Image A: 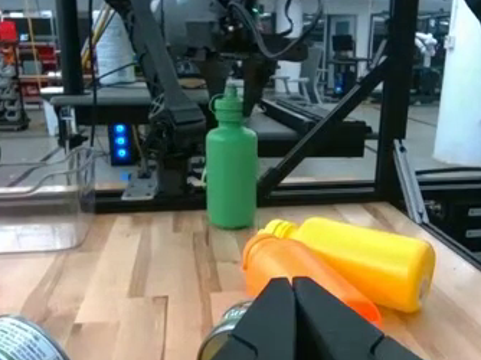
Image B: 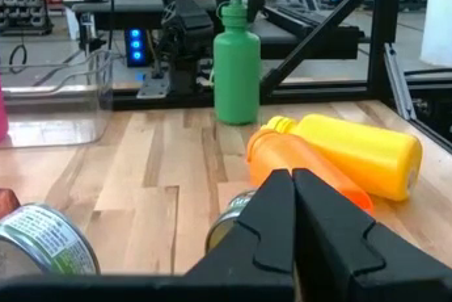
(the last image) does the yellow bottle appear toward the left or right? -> right
